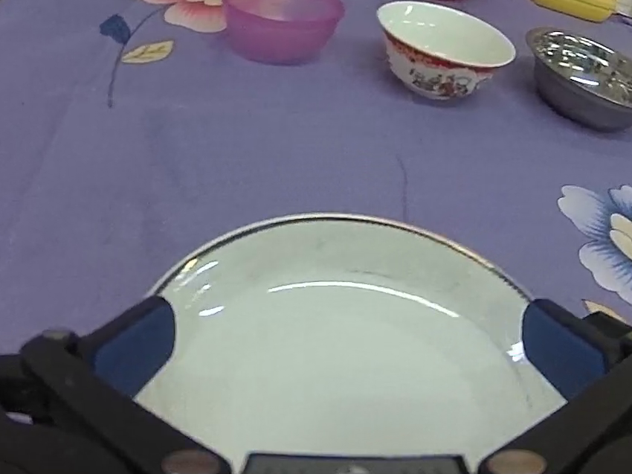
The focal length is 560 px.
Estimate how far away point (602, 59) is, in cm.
51.8
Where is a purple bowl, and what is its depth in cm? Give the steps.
Position in the image: (279, 21)
Opposite edges: (226, 21), (339, 21)
Size in pixels = 339 - 226 = 113 px
Real size ≈ 8.7 cm
Distance = focal length · real size / size in pixels = 560 · 8.7 / 113 = 43.1 cm
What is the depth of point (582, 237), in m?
0.339
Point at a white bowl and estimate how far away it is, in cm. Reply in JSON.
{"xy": [433, 65], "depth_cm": 39.2}
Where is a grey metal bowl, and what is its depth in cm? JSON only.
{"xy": [610, 99], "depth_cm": 41.7}
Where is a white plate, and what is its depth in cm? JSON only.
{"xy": [325, 333], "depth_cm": 21.4}
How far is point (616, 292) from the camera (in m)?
0.303
